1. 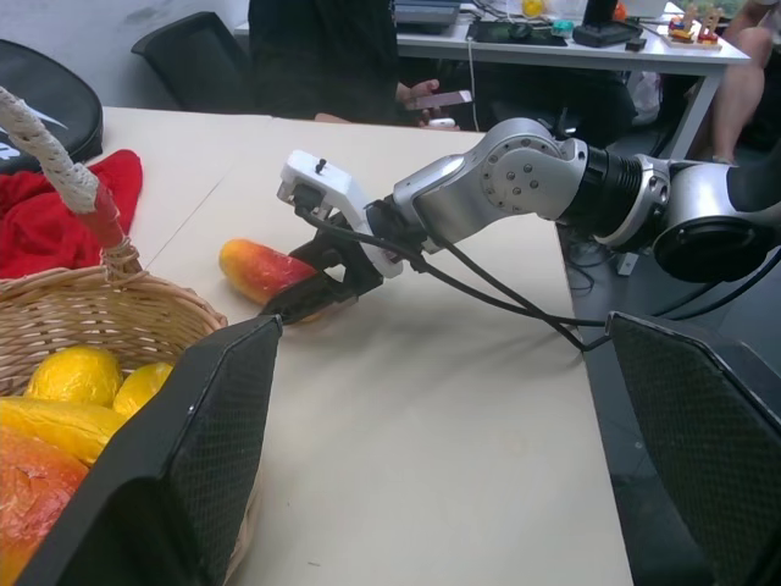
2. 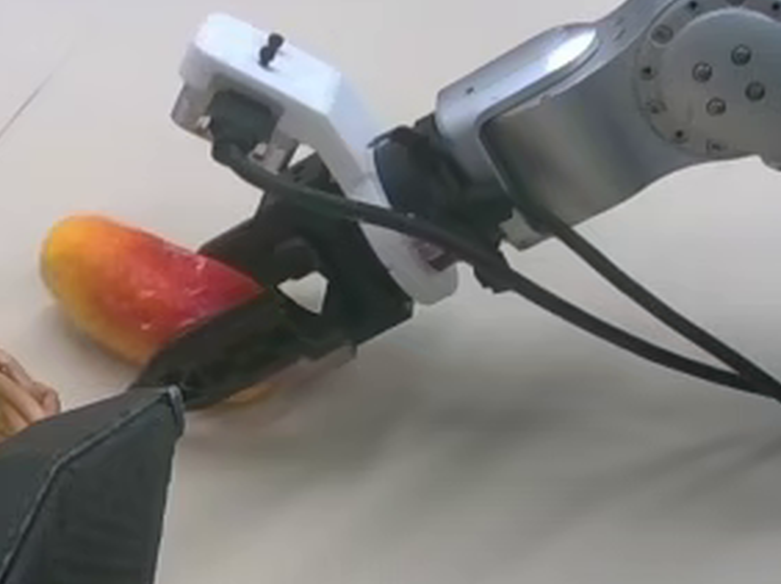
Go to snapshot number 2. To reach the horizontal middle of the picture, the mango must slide right.
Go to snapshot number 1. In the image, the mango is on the left.
